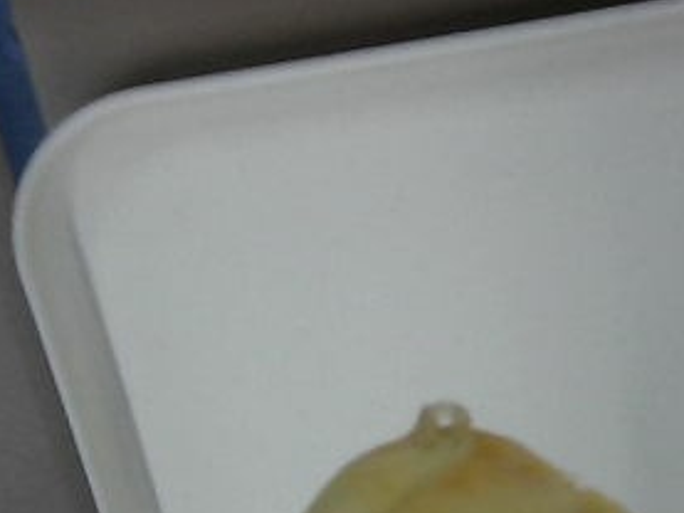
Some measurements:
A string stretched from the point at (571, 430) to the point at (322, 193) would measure 0.085 meters.
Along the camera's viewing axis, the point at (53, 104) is 0.248 meters out.
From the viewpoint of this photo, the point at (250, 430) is 0.275 meters away.
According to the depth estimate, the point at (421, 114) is 0.248 meters from the camera.
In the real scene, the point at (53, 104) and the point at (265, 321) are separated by 0.066 meters, point to point.
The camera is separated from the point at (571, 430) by 0.275 meters.
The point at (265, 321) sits 0.265 meters from the camera.
